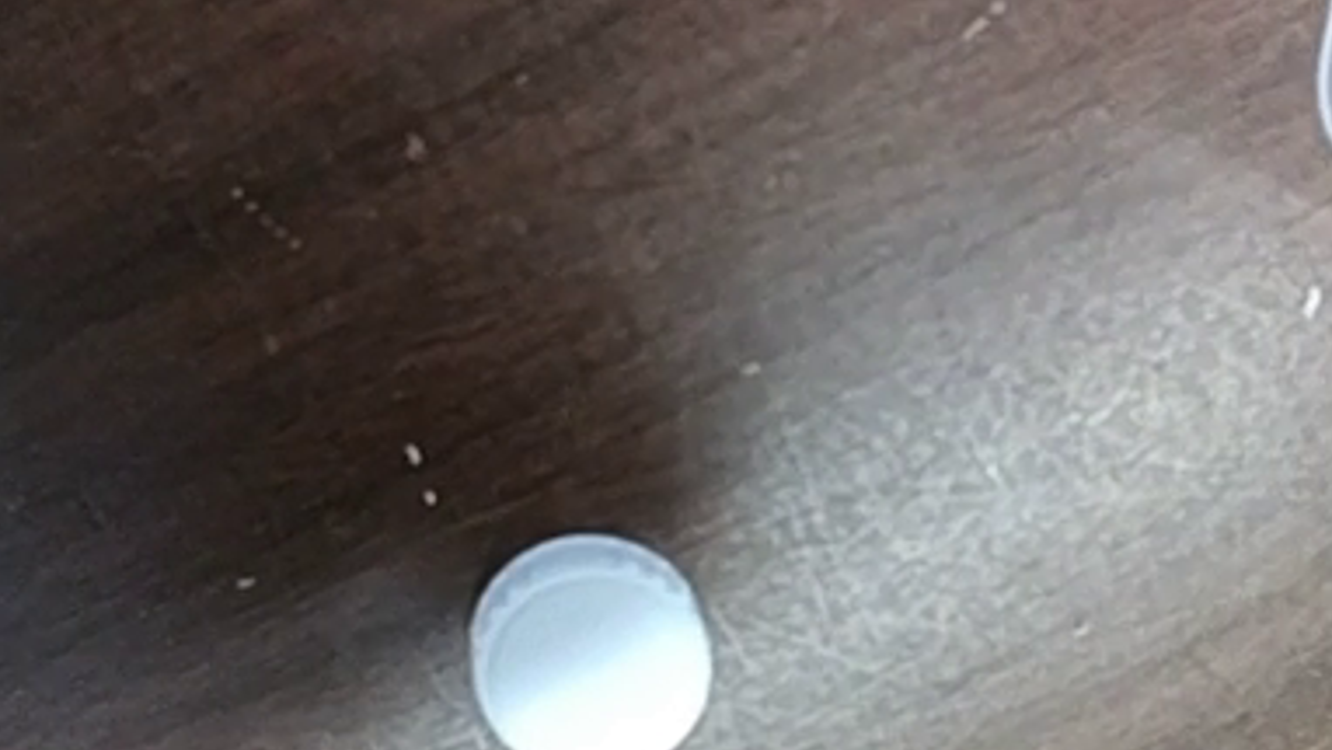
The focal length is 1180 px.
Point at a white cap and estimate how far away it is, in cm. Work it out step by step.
Position in the image: (591, 636)
Opposite edges: (472, 657), (709, 657)
Size in the image = 709 - 472 = 237 px
Physical size ≈ 2.9 cm
Distance from the camera = focal length × physical size / size in the image = 1180 × 2.9 / 237 = 14.4 cm
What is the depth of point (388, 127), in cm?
14.0
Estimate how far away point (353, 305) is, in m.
0.141
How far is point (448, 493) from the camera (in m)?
0.144
